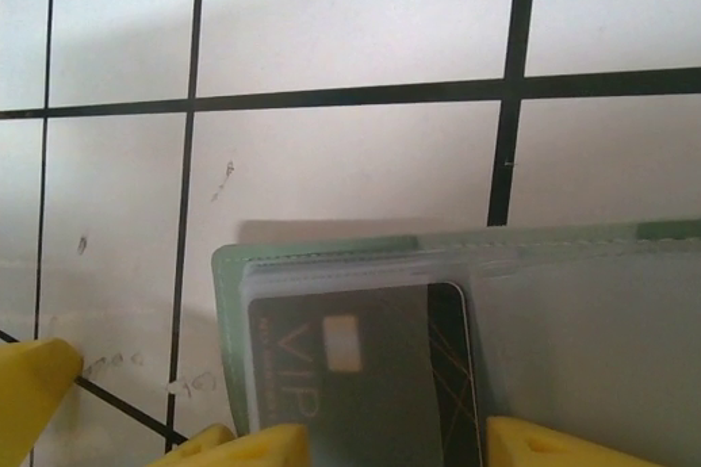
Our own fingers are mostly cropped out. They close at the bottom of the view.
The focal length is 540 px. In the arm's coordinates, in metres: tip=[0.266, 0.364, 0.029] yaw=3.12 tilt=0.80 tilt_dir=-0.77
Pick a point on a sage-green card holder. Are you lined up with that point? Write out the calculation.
Sage-green card holder: pixel (230, 330)
Where the gripper would land if lowered vertically: (424, 437)
Error right in the picture ~ -0.060 m
Error up in the picture ~ 0.017 m
Picture right, in the arm's axes = (cos(yaw), sin(yaw)) = (cos(3.12), sin(3.12)) = (-1.000, 0.022)
Picture up, in the arm's axes = (-sin(yaw), cos(yaw)) = (-0.022, -1.000)
Move = error right * picture right + error up * picture up = -0.060 * (-1.000, 0.022) + 0.017 * (-0.022, -1.000) = (0.060, -0.018) m
Goal = tip + move = (0.266, 0.364) + (0.060, -0.018) = (0.326, 0.346) m
Length of the move = sqrt(0.060**2 + (-0.018)**2) = 0.063 m
Lined up (within 0.02 m)? 0.063 >= 0.02, so no
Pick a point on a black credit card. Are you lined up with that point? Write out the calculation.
Black credit card: pixel (383, 371)
Where the gripper would land if lowered vertically: (424, 437)
Error right in the picture ~ -0.007 m
Error up in the picture ~ 0.012 m
Picture right, in the arm's axes = (cos(yaw), sin(yaw)) = (cos(3.12), sin(3.12)) = (-1.000, 0.022)
Picture up, in the arm's axes = (-sin(yaw), cos(yaw)) = (-0.022, -1.000)
Move = error right * picture right + error up * picture up = -0.007 * (-1.000, 0.022) + 0.012 * (-0.022, -1.000) = (0.007, -0.012) m
Goal = tip + move = (0.266, 0.364) + (0.007, -0.012) = (0.273, 0.352) m
Length of the move = sqrt(0.007**2 + (-0.012)**2) = 0.014 m
Lined up (within 0.02 m)? 0.014 < 0.02, so yes
